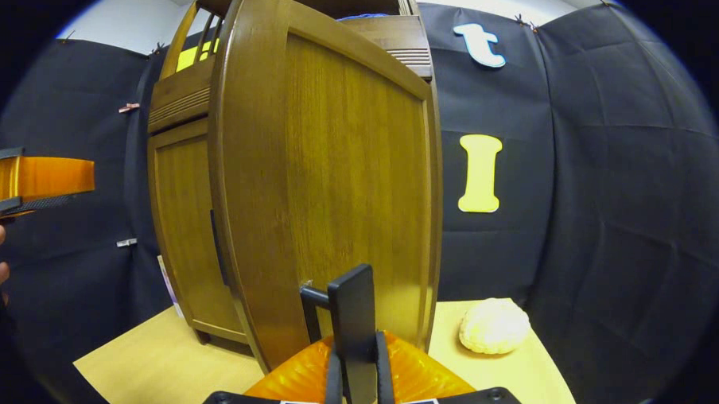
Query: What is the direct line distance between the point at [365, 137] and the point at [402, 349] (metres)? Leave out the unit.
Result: 0.168
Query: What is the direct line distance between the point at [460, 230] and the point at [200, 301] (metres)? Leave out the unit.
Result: 0.867
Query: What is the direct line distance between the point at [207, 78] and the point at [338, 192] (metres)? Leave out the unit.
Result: 0.403
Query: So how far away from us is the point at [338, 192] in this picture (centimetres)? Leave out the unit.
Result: 17.1
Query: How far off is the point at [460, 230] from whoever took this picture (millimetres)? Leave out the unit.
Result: 890
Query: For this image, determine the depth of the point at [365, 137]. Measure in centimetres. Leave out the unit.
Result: 19.4
